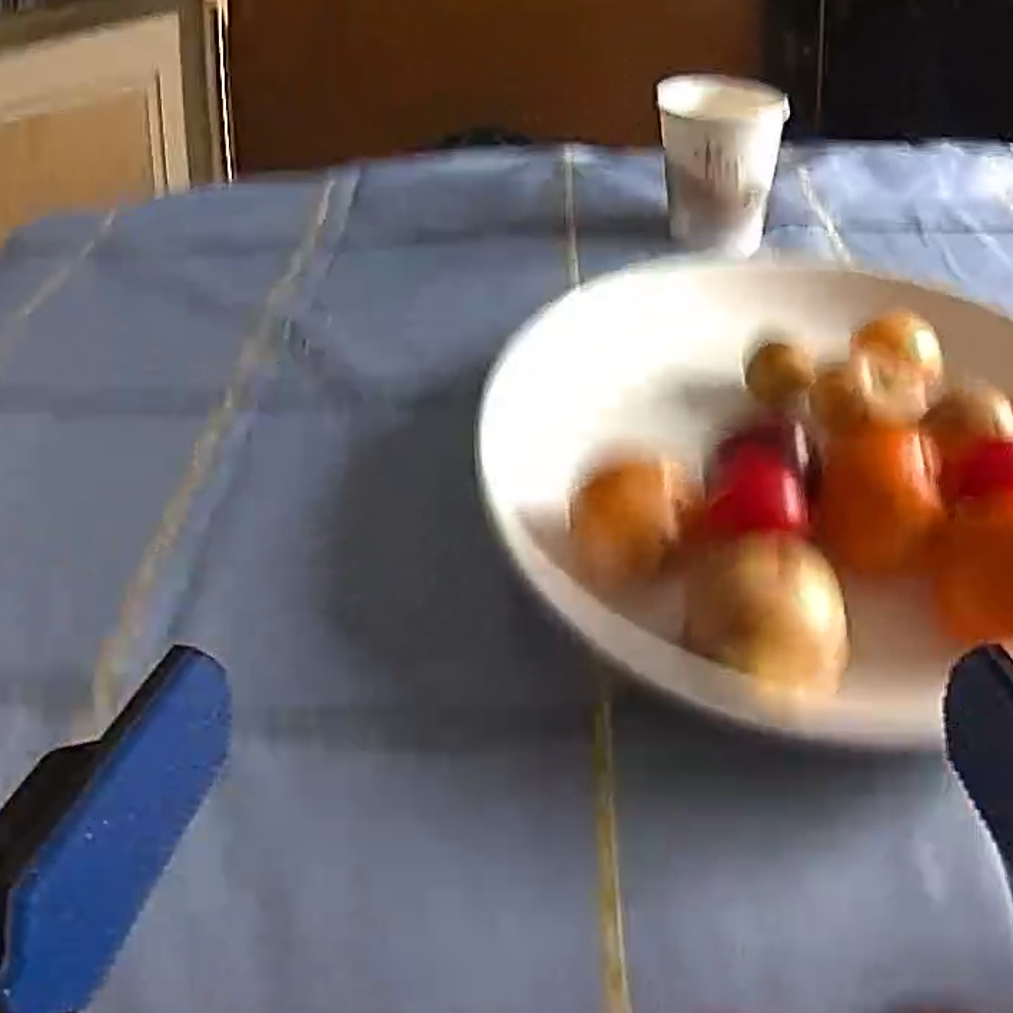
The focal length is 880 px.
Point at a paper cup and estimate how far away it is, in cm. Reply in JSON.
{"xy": [721, 165], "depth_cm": 44.9}
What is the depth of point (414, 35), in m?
1.161
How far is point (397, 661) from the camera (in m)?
0.259
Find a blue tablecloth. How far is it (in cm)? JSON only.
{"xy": [371, 472], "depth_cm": 33.1}
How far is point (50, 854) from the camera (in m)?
0.063
